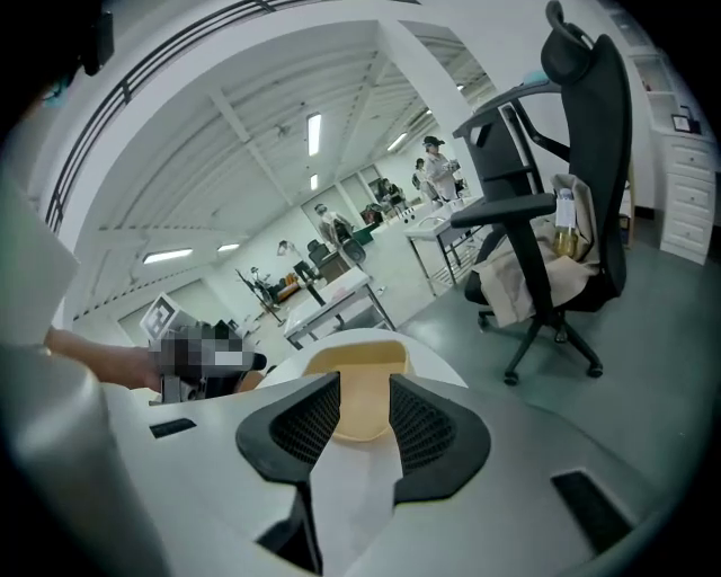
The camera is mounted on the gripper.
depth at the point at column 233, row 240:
14 ft.
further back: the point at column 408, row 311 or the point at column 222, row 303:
The point at column 222, row 303.
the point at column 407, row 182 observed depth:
18 ft.
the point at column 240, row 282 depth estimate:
16 ft.
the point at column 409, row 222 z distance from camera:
12 ft.
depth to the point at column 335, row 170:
15 ft.
